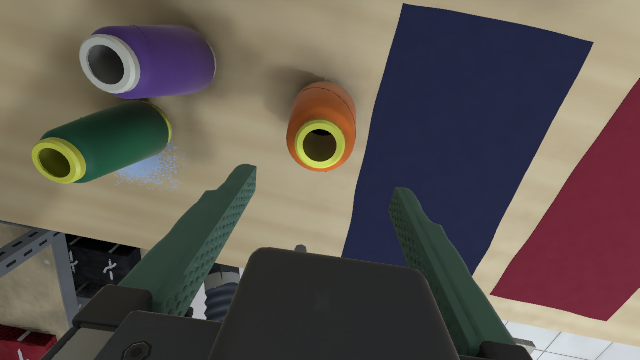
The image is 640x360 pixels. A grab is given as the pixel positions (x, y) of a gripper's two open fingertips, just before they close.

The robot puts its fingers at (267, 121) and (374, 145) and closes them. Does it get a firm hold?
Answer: Yes

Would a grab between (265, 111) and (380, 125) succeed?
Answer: Yes

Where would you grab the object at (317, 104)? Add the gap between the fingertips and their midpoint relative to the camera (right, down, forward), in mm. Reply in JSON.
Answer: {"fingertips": [[277, 122], [366, 134]], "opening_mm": 72, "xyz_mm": [2, -41, 224]}

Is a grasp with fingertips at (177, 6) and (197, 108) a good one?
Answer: No

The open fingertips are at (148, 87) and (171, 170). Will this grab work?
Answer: No

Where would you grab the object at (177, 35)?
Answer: [[131, 9], [158, 109]]

